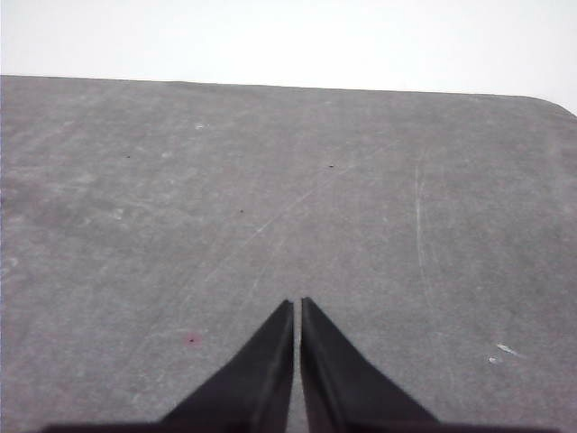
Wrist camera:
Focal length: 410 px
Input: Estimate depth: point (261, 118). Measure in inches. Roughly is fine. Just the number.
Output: 22
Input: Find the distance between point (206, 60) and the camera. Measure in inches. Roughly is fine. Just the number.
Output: 26
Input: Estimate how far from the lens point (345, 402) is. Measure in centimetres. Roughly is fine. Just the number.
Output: 7
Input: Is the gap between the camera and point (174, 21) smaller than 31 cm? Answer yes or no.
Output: no
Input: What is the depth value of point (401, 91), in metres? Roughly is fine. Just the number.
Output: 0.68
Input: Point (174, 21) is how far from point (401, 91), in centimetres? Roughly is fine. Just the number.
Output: 38
